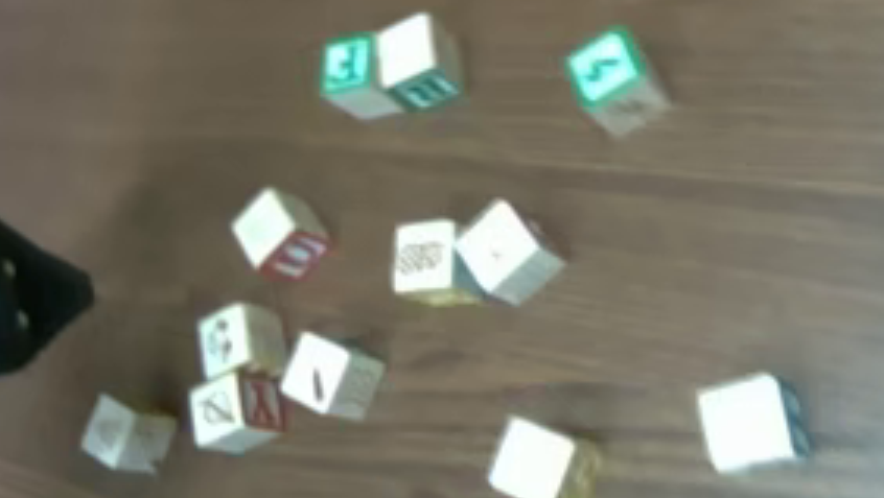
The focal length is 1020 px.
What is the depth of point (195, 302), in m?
0.554
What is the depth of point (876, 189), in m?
0.397
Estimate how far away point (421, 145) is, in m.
0.506
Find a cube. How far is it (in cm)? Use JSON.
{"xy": [753, 418], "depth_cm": 37.0}
